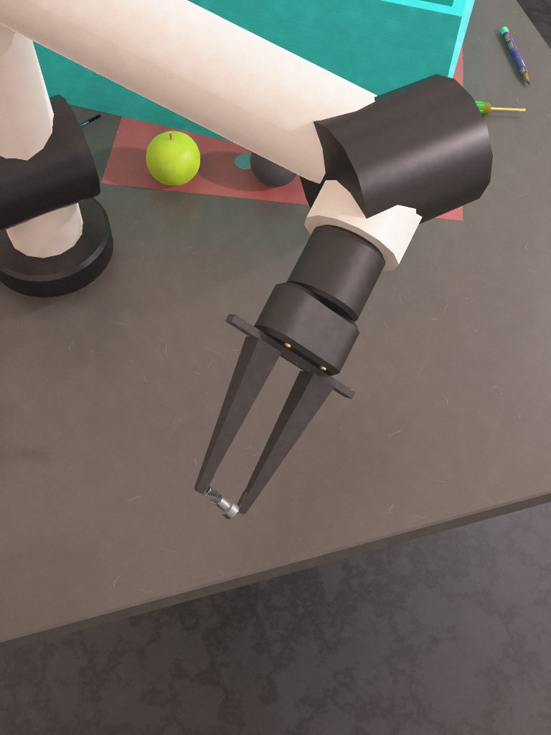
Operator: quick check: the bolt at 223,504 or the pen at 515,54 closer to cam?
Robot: the bolt
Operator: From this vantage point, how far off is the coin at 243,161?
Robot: 97.9 centimetres
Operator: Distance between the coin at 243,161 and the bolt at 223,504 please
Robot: 52.0 centimetres
